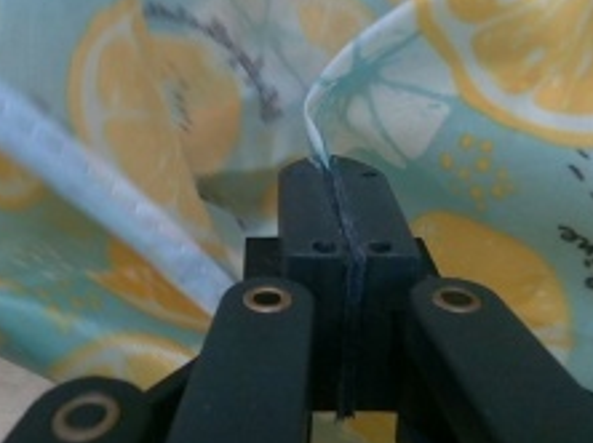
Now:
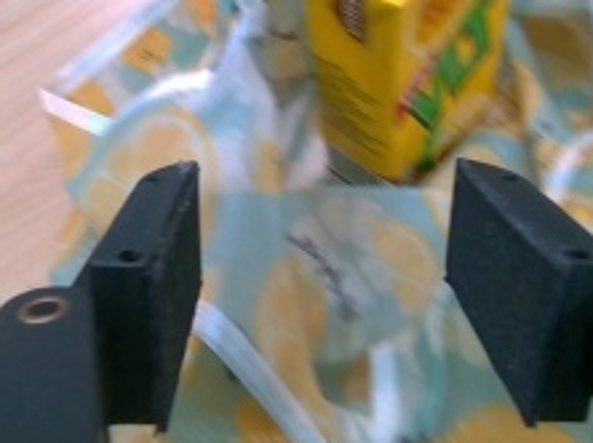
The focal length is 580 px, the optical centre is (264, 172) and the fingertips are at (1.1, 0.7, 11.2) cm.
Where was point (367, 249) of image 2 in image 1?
[291, 29]
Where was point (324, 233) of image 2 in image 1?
[237, 13]
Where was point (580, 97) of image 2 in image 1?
out of view
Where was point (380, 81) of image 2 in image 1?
out of view
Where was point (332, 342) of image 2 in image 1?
[247, 147]
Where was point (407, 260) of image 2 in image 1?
[343, 39]
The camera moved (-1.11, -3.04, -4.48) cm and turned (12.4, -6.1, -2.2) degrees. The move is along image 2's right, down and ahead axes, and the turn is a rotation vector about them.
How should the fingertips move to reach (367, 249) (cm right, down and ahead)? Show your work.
In image 1: (291, 29)
Lens distortion: small
Without the rotation = (291, 29) rotated by (-12.4, 6.1, 2.2) degrees = (355, 159)
Disparity in y = 159 - 249 = -90 px
Pixels from centre = 159 - 172 = -13 px
Depth = (focal length × move down - pixels from centre × move ahead) / disparity = (580 × (-3.04) - (-13) × (-4.48)) / (-90) = (-1763.2 - 58.24) / (-90) = -1821.44 / (-90) = 20.2 cm
Right of the camera = (x - centre x) × depth / focal length = (367 - 264) × 20.2 / 580 = 3.6 cm
Down from the camera = (y - centre y) × depth / focal length = (249 - 172) × 20.2 / 580 = 2.7 cm
Offset = (right, down, depth) - fingertips = (3.6, 2.7, 20.2) - (1.1, 0.7, 11.2) = (2.5, 2.0, 9.0) cm
Would closing now pinch that exact spot? no
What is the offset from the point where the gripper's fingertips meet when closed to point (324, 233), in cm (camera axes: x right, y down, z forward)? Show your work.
In image 1: (237, 13)
Lens distortion: small
Without the rotation = (237, 13) rotated by (-12.4, 6.1, 2.2) degrees = (302, 143)
Disparity in y = 143 - 233 = -90 px
Pixels from centre = 143 - 172 = -29 px
Depth = (focal length × move down - pixels from centre × move ahead) / disparity = (580 × (-3.04) - (-29) × (-4.48)) / (-90) = (-1763.2 - 129.92) / (-90) = -1893.12 / (-90) = 21.0 cm
Right of the camera = (x - centre x) × depth / focal length = (324 - 264) × 21.0 / 580 = 2.2 cm
Down from the camera = (y - centre y) × depth / focal length = (233 - 172) × 21.0 / 580 = 2.2 cm
Offset = (right, down, depth) - fingertips = (2.2, 2.2, 21.0) - (1.1, 0.7, 11.2) = (1.1, 1.5, 9.8) cm
Would closing now pinch that exact spot? no
